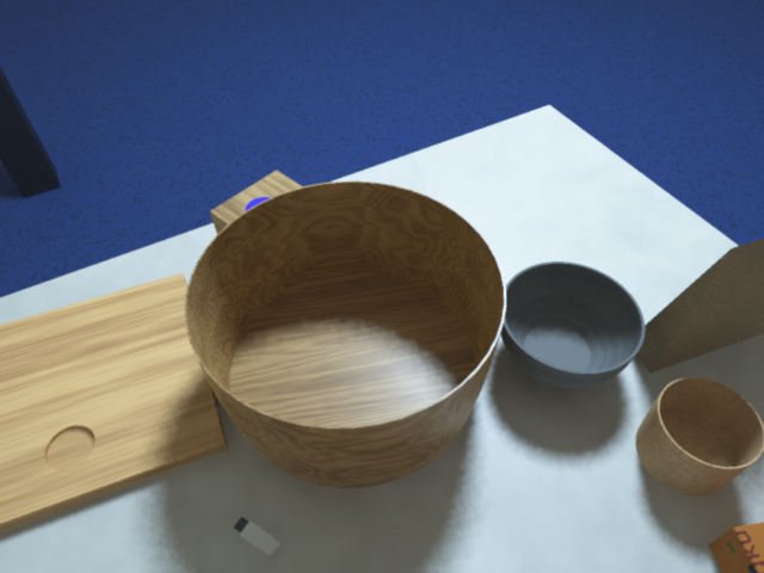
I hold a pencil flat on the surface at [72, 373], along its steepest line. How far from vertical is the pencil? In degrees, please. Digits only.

90

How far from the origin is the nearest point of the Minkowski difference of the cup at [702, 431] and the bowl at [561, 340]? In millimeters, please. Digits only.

27

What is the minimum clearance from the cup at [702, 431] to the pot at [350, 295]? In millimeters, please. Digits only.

111

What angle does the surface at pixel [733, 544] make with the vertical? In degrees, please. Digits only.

0

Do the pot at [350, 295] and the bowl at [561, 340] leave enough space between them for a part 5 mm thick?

yes

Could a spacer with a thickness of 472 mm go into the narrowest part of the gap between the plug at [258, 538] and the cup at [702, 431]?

no

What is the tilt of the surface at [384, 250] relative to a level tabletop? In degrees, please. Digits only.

85

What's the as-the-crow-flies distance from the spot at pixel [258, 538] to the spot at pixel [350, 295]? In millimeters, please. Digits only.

209

